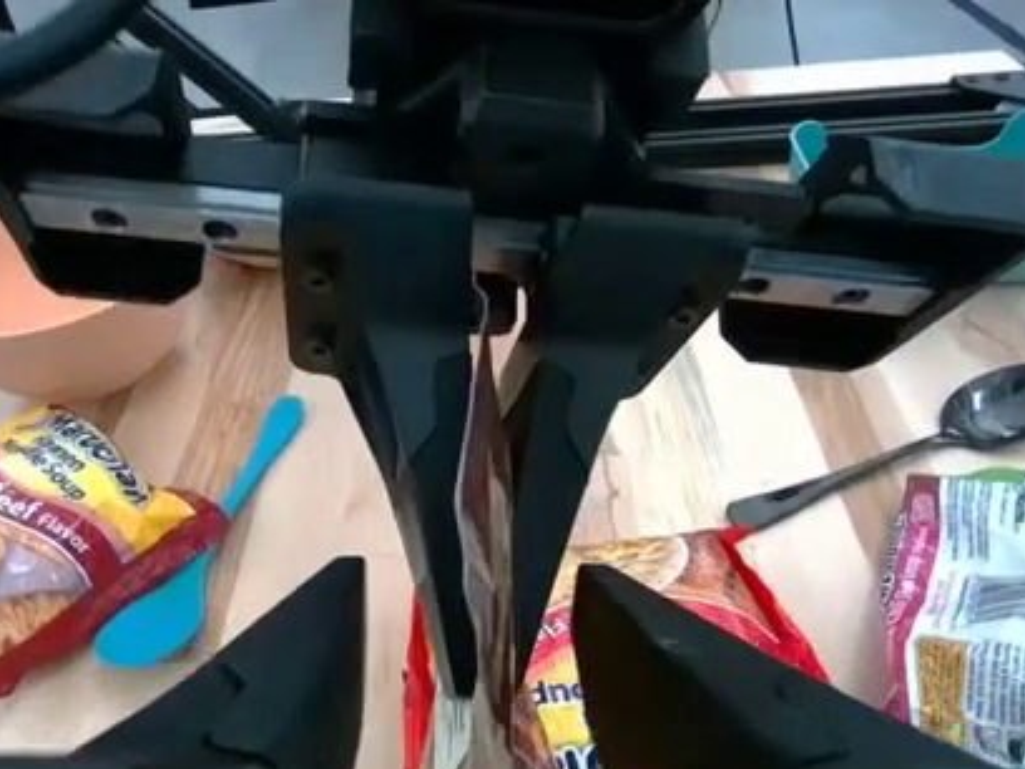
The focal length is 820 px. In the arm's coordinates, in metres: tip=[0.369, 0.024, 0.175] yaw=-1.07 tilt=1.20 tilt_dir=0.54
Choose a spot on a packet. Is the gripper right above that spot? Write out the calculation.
Packet: pixel (26, 518)
Spot straight below the gripper: (479, 662)
Offset right in the image ≈ -0.175 m
Offset up in the image ≈ 0.157 m
Image right, in the arm's axes = (cos(yaw), sin(yaw)) = (cos(-1.07), sin(-1.07)) = (0.480, -0.877)
Image up, in the arm's axes = (-sin(yaw), cos(yaw)) = (0.877, 0.480)
Move = offset right * image right + offset up * image up = -0.175 * (0.480, -0.877) + 0.157 * (0.877, 0.480) = (0.054, 0.229) m
Target = tip + move = (0.369, 0.024) + (0.054, 0.229) = (0.423, 0.253) m
Length of the move = sqrt(0.054^2 + 0.229^2) = 0.235 m
Lined up (within 0.02 m)? 0.235 >= 0.02, so no
